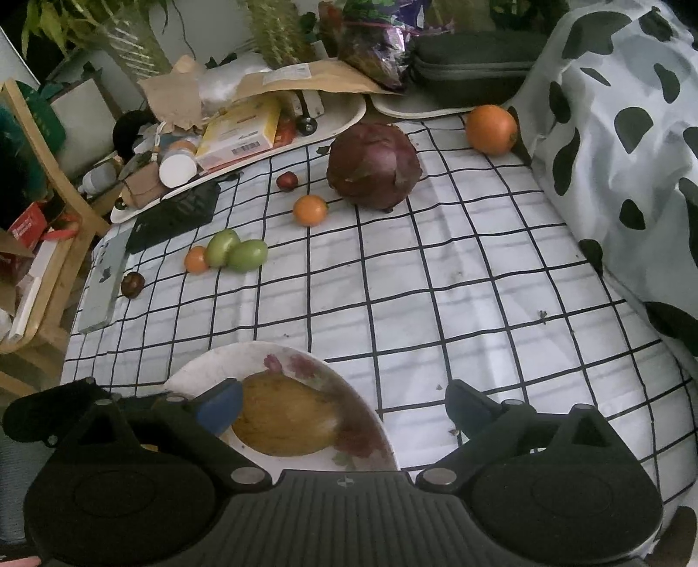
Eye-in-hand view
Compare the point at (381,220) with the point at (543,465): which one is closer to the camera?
point at (543,465)
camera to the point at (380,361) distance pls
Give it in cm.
21.5
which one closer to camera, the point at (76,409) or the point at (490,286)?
point at (76,409)
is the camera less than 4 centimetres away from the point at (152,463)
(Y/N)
N
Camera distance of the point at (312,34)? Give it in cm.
55.2
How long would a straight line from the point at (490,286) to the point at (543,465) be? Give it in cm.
18.1
